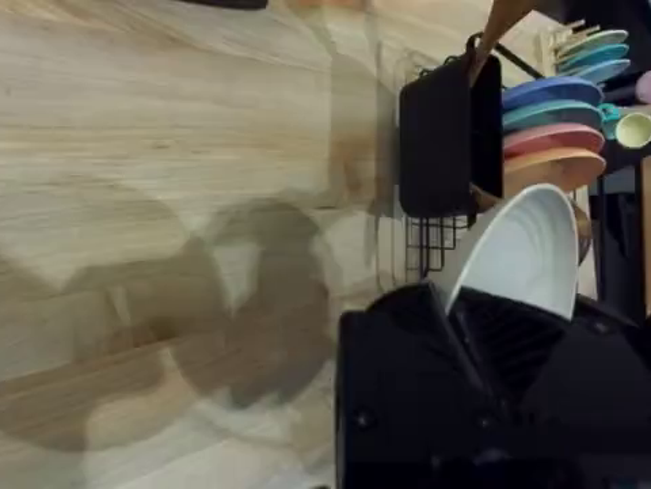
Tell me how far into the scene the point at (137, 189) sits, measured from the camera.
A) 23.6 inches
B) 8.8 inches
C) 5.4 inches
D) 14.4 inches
D
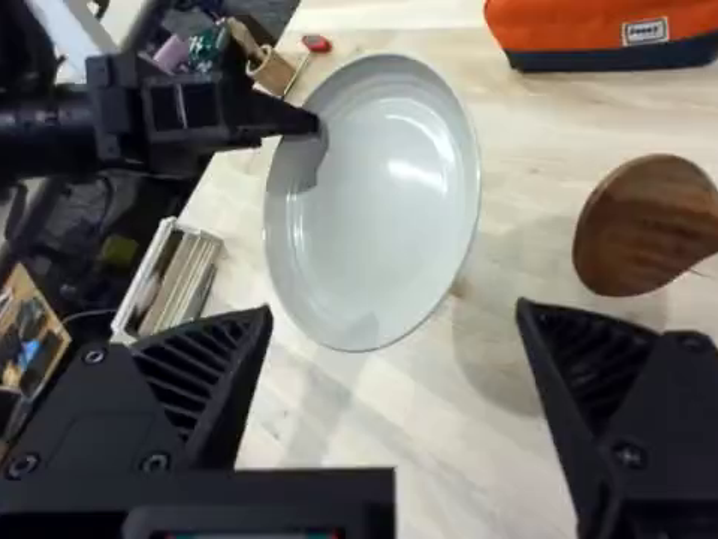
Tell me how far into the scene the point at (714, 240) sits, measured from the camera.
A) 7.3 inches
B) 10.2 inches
B
